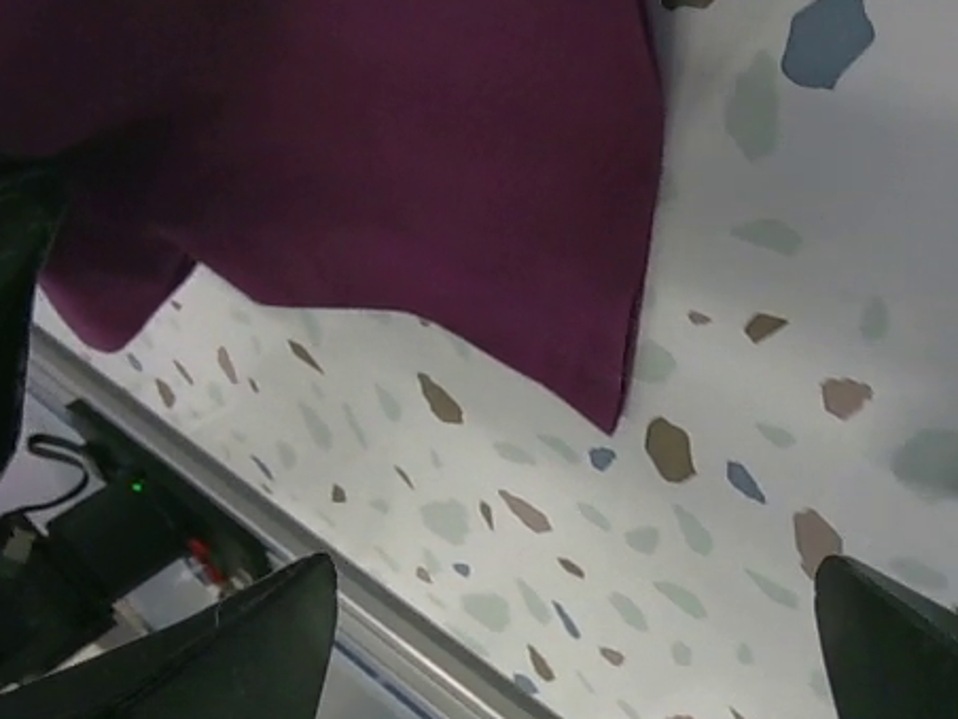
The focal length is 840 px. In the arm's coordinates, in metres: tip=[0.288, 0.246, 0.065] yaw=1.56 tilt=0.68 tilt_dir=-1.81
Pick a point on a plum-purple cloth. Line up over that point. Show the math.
Plum-purple cloth: at (422, 134)
Going straight down, the gripper lands at: (737, 422)
Offset right in the picture ≈ -0.081 m
Offset up in the picture ≈ 0.046 m
Picture right, in the arm's axes = (cos(yaw), sin(yaw)) = (cos(1.56), sin(1.56)) = (0.011, 1.000)
Picture up, in the arm's axes = (-sin(yaw), cos(yaw)) = (-1.000, 0.011)
Move = offset right * picture right + offset up * picture up = -0.081 * (0.011, 1.000) + 0.046 * (-1.000, 0.011) = (-0.047, -0.080) m
New position = tip + move = (0.288, 0.246) + (-0.047, -0.080) = (0.241, 0.166) m
Length of the move = sqrt((-0.047)^2 + (-0.080)^2) = 0.093 m
Lined up already (within 0.02 m)? 0.093 >= 0.02, so no
